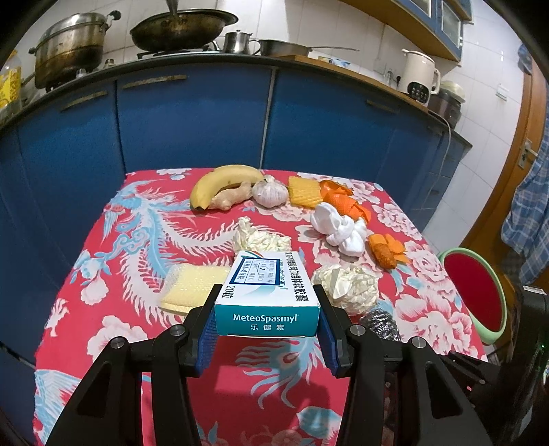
Measured across, the garlic bulb at (x=269, y=192) comes to 5 cm.
Of the teal-and-white box at (x=267, y=296) and the garlic bulb at (x=269, y=192), the one nearer the lens is the teal-and-white box.
From the viewpoint of this photo, the banana at (x=223, y=177) is 33 cm away.
